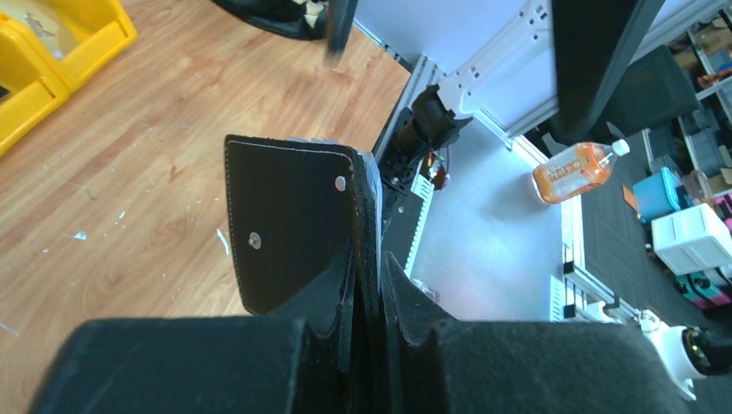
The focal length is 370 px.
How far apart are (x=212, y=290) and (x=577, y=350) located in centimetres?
43.5

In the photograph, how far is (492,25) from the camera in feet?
2.589

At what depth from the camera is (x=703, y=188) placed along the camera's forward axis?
3.741 m

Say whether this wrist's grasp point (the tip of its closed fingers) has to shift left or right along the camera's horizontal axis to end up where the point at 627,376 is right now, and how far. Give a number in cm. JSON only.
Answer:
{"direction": "right", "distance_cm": 2.3}

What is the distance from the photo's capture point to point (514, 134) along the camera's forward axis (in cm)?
93.4

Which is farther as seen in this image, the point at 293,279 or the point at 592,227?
the point at 592,227

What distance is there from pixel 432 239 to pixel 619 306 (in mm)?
556

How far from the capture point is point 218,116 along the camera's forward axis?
0.507 m

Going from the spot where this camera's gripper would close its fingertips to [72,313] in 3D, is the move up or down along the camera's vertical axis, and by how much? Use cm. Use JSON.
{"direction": "down", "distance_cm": 7.6}

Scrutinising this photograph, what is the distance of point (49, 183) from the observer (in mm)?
369

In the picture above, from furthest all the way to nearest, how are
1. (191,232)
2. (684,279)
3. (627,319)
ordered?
(684,279) → (627,319) → (191,232)

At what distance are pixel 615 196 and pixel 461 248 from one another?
11.874 feet

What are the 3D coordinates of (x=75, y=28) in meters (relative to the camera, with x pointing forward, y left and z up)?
(0.442, 0.356, 0.219)

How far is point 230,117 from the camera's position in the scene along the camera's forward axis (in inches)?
20.29

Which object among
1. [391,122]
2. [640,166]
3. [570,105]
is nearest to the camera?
[570,105]

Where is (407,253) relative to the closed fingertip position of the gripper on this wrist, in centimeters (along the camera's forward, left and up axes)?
(44.2, -5.5, -4.8)

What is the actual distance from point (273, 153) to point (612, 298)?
94.8 centimetres

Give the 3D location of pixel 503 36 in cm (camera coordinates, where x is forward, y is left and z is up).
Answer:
(47.2, -16.7, 22.2)

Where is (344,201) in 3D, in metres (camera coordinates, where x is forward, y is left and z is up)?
(0.152, 0.011, 0.004)

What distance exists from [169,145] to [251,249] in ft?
1.105

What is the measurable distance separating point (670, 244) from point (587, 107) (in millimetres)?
4090

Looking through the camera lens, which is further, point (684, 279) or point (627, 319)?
point (684, 279)

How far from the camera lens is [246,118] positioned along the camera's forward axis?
0.529 metres

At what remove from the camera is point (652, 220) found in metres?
3.627

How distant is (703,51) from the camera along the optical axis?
14.680 feet

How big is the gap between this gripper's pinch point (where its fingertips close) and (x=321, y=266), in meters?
0.031

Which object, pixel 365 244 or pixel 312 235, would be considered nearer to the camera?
pixel 365 244
